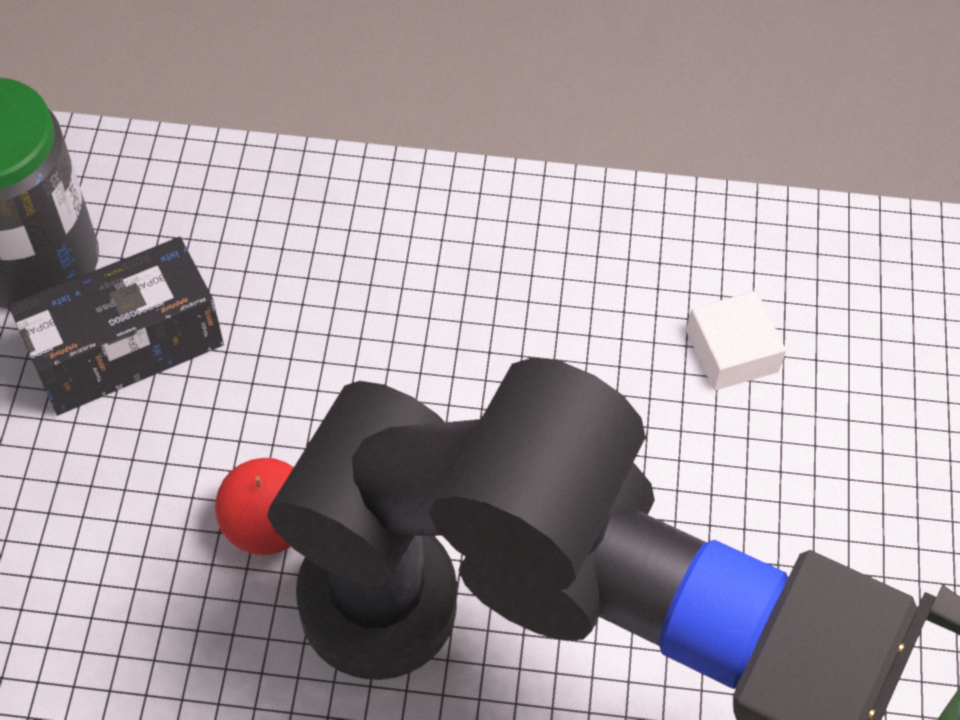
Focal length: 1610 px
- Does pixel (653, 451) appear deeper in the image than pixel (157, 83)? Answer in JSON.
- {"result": false}
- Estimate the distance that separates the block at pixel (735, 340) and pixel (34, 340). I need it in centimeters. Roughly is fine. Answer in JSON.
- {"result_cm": 45}
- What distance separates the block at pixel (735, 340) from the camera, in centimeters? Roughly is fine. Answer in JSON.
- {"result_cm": 106}
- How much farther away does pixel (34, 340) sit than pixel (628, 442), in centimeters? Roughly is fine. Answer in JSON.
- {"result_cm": 28}
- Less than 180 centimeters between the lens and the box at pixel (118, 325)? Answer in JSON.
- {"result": true}
